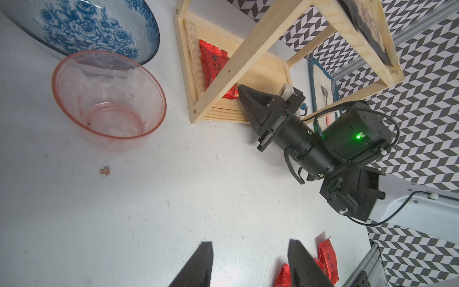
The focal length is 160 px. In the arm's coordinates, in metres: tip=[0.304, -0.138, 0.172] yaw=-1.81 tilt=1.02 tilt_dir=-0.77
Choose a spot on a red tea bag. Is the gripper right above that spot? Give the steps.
Red tea bag: pixel (214, 57)
Where the gripper would land: (167, 230)
Error right in the image ≈ 0.027 m
Error up in the image ≈ 0.258 m
Image right, in the arm's axes = (cos(yaw), sin(yaw)) = (cos(-1.81), sin(-1.81)) = (-0.237, -0.972)
Image up, in the arm's axes = (-sin(yaw), cos(yaw)) = (0.972, -0.237)
Move = error right × image right + error up × image up = 0.027 × (-0.237, -0.972) + 0.258 × (0.972, -0.237) = (0.244, -0.087) m
New position = tip + move = (0.304, -0.138) + (0.244, -0.087) = (0.548, -0.225) m
Length of the move = √(0.244² + (-0.087)²) = 0.259 m
Lined up (within 0.02 m)? 0.259 ≥ 0.02, so no
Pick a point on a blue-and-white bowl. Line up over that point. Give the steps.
Blue-and-white bowl: pixel (74, 26)
Where the gripper would land: (167, 230)
Error right in the image ≈ -0.135 m
Error up in the image ≈ 0.202 m
Image right, in the arm's axes = (cos(yaw), sin(yaw)) = (cos(-1.81), sin(-1.81)) = (-0.237, -0.972)
Image up, in the arm's axes = (-sin(yaw), cos(yaw)) = (0.972, -0.237)
Move = error right × image right + error up × image up = -0.135 × (-0.237, -0.972) + 0.202 × (0.972, -0.237) = (0.228, 0.083) m
New position = tip + move = (0.304, -0.138) + (0.228, 0.083) = (0.532, -0.055) m
Length of the move = √(0.228² + 0.083²) = 0.243 m
Lined up to begin with (within 0.02 m)? 0.243 ≥ 0.02, so no
